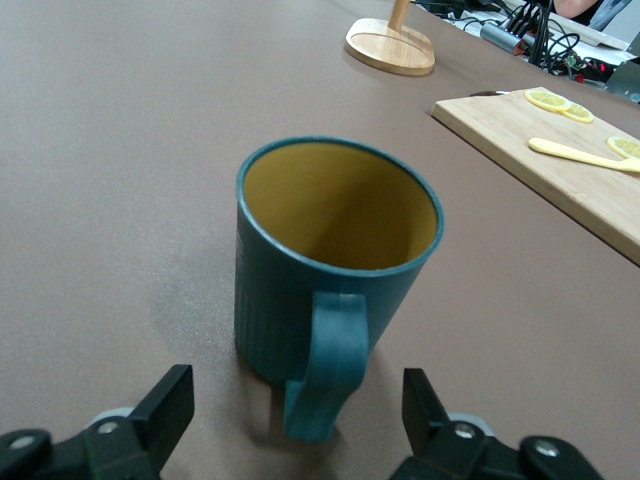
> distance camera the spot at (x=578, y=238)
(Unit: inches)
about 13.2 in
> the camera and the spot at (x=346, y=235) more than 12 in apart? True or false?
false
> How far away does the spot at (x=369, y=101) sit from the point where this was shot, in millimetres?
about 449 mm
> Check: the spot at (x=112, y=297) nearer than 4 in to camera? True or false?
false
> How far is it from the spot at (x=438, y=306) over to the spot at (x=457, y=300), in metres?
about 0.016 m
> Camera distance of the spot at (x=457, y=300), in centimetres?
about 25.5 cm
